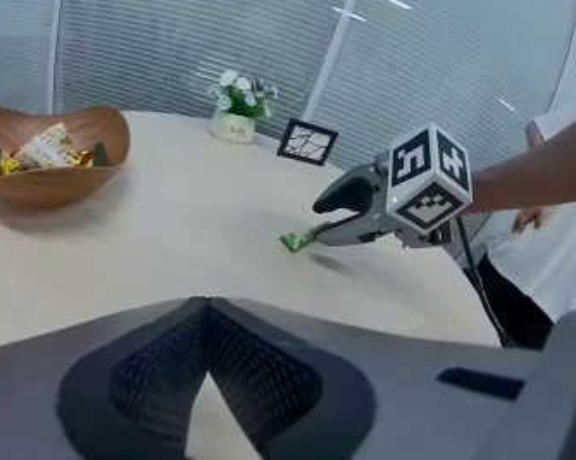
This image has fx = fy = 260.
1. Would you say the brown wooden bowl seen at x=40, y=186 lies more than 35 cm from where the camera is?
no
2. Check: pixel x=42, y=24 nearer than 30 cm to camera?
no
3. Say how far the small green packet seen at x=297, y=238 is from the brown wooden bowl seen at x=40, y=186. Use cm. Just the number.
34.4
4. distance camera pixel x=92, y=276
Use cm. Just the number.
21.3
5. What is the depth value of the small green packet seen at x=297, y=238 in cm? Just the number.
41.0
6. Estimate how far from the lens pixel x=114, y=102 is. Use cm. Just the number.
79.9
